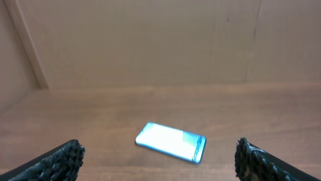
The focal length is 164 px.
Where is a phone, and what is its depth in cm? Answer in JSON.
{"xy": [170, 142], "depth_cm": 38.0}
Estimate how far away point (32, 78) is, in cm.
68.0
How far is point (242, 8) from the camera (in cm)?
53.5
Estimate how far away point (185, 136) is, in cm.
39.3
